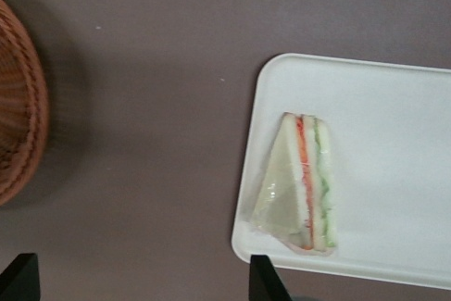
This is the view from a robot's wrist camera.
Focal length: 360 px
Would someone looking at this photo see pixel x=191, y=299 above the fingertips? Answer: no
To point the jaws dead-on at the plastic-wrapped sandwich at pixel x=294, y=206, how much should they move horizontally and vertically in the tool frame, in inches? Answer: right by 5.2 in, down by 1.7 in
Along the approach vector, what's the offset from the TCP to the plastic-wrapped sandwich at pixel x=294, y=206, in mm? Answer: around 190 mm
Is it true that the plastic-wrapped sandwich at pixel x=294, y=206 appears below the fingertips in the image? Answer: no
